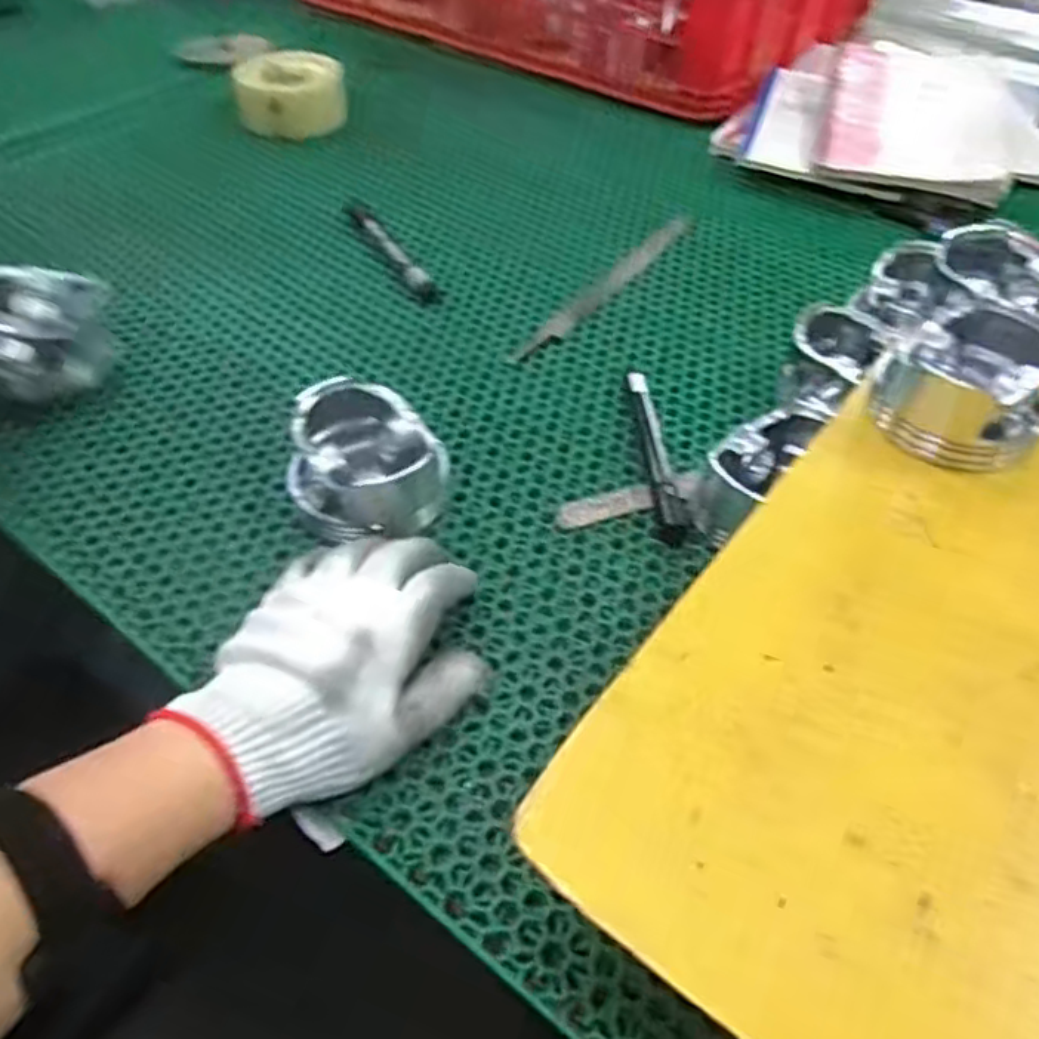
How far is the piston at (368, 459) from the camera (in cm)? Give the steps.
Edges: (340, 375), (340, 543)
Physical size parallel to the image plane ≈ 9.2 cm
Size in the image = 543 − 375 = 168 px
Focal length ≈ 900 px
Distance = focal length × physical size ÷ size in the image = 900 × 9.2 ÷ 168 = 49.3 cm
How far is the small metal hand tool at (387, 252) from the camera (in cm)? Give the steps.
Edges: (346, 205), (436, 301)
Physical size parallel to the image plane ≈ 9.9 cm
Size in the image = √((436 − 346)² + (301 − 205)²) = 132 px
Distance = focal length × physical size ÷ size in the image = 900 × 9.9 ÷ 132 = 67.5 cm
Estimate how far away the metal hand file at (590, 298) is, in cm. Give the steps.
Edges: (514, 363), (689, 218)
Physical size parallel to the image plane ≈ 16.9 cm
Size in the image = √((689 − 514)² + (363 − 218)²) = 227 px
Distance = focal length × physical size ÷ size in the image = 900 × 16.9 ÷ 227 = 67.0 cm
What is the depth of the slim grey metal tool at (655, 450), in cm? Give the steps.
Edges: (641, 372), (677, 547)
Physical size parallel to the image plane ≈ 10.6 cm
Size in the image = √((677 − 641)² + (547 − 372)²) = 179 px
Distance = focal length × physical size ÷ size in the image = 900 × 10.6 ÷ 179 = 53.3 cm
